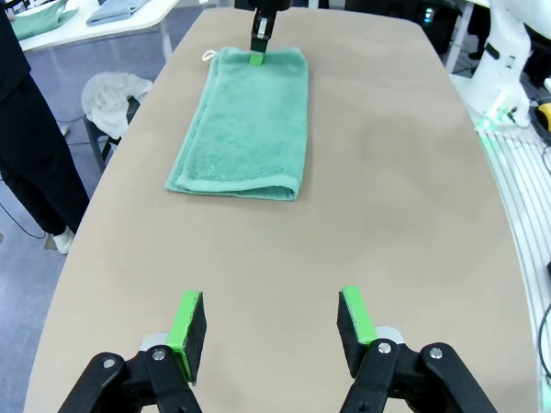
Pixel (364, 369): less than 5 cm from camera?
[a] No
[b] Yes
a
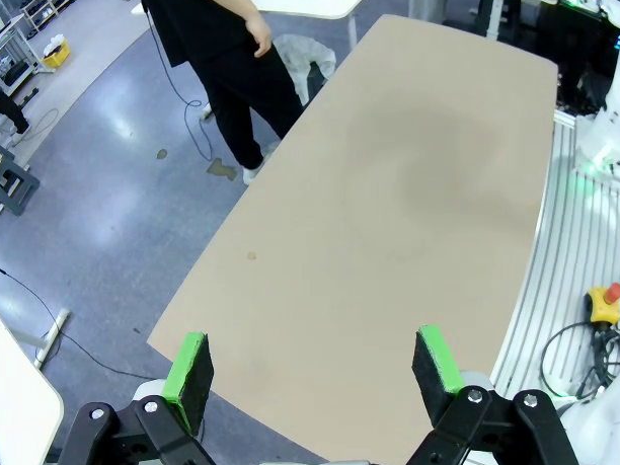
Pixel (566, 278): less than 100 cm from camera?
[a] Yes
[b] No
a
